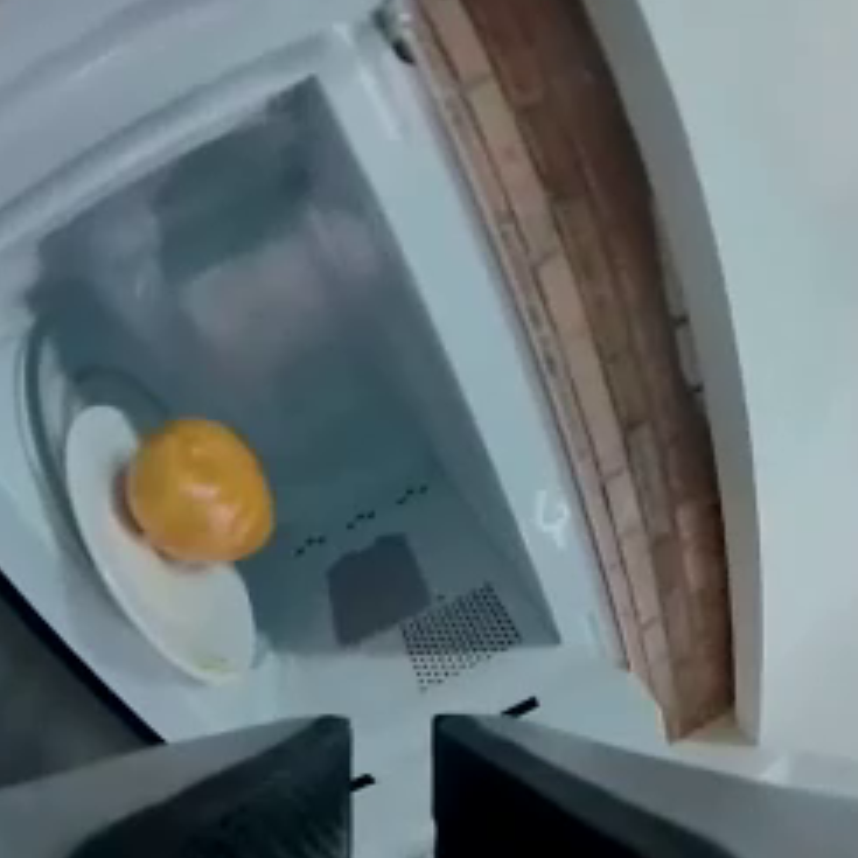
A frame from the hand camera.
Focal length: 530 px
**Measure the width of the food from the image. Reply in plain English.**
Measured across, the food comes to 0.065m.

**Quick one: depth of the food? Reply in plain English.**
The food appears at a camera distance of 0.225m.

